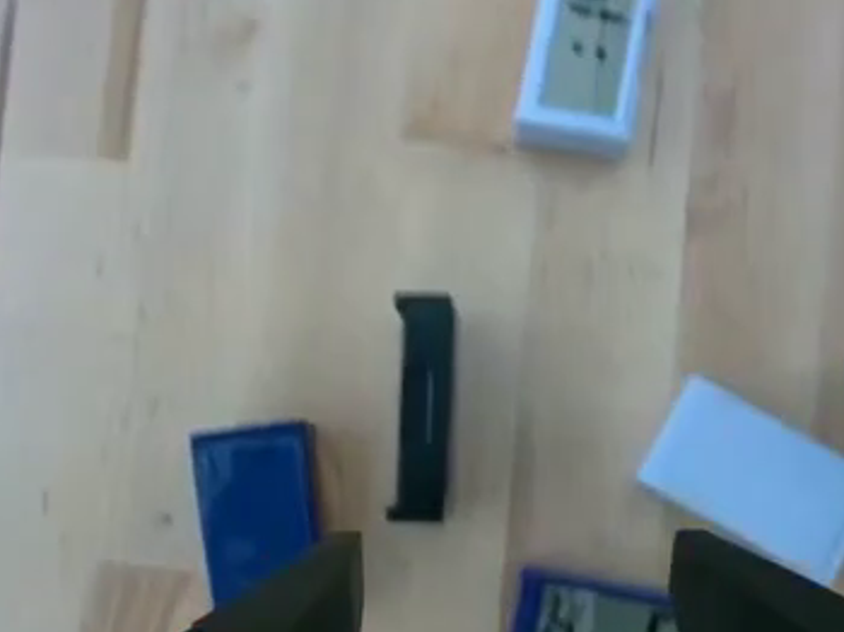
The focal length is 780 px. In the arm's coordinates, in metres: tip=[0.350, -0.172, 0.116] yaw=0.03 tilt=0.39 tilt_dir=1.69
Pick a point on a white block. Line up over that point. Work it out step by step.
White block: pixel (758, 474)
Spot straight below the gripper: (502, 502)
Gap right in the picture ≈ 0.070 m
Gap up in the picture ≈ 0.009 m
Picture right, in the arm's axes = (cos(yaw), sin(yaw)) = (cos(0.03), sin(0.03)) = (1.000, 0.030)
Picture up, in the arm's axes = (-sin(yaw), cos(yaw)) = (-0.030, 1.000)
Move = gap right × picture right + gap up × picture up = 0.070 × (1.000, 0.030) + 0.009 × (-0.030, 1.000) = (0.070, 0.011) m
Target = tip + move = (0.350, -0.172) + (0.070, 0.011) = (0.420, -0.161) m
Length of the move = √(0.070² + 0.011²) = 0.071 m
Lined up already (within 0.02 m)? 0.071 ≥ 0.02, so no
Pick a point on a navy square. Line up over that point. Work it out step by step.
Navy square: pixel (254, 498)
Spot straight below the gripper: (502, 502)
Gap right in the picture ≈ -0.069 m
Gap up in the picture ≈ 0.003 m
Picture right, in the arm's axes = (cos(yaw), sin(yaw)) = (cos(0.03), sin(0.03)) = (1.000, 0.030)
Picture up, in the arm's axes = (-sin(yaw), cos(yaw)) = (-0.030, 1.000)
Move = gap right × picture right + gap up × picture up = -0.069 × (1.000, 0.030) + 0.003 × (-0.030, 1.000) = (-0.069, 0.001) m
Target = tip + move = (0.350, -0.172) + (-0.069, 0.001) = (0.281, -0.171) m
Length of the move = √((-0.069)² + 0.001²) = 0.069 m
Lined up already (within 0.02 m)? 0.069 ≥ 0.02, so no
